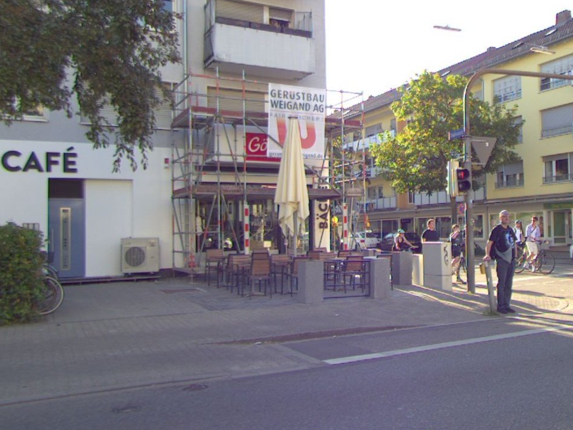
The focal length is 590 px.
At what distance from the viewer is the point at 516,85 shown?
121ft

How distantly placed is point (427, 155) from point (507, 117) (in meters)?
8.20

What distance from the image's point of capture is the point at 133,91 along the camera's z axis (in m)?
9.81

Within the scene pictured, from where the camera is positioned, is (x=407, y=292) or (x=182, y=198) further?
(x=182, y=198)

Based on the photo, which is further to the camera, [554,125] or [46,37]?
[554,125]

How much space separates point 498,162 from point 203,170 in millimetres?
25664

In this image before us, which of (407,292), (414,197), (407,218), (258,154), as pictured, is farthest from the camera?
(407,218)

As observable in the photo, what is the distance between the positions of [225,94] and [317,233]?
5.92 metres

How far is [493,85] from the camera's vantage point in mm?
38610

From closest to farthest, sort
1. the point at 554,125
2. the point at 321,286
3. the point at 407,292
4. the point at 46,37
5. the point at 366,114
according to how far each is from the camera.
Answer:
the point at 46,37, the point at 407,292, the point at 321,286, the point at 554,125, the point at 366,114

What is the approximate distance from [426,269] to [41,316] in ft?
28.3

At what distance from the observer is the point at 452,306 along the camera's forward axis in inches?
435

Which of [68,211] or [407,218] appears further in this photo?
[407,218]

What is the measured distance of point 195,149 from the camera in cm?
1624

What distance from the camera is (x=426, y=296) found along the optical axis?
12349 mm

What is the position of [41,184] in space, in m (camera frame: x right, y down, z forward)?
(-6.47, -0.79, 17.03)

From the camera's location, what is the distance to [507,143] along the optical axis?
37.0m

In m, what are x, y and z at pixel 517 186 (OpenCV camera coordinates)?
(14.73, -1.76, 36.30)

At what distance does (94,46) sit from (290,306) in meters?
5.29

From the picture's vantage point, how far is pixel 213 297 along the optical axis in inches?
486

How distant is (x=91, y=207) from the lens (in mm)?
17740

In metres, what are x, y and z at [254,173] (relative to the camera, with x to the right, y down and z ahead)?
(-0.97, -1.28, 19.30)

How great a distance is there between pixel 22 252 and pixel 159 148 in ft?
27.4
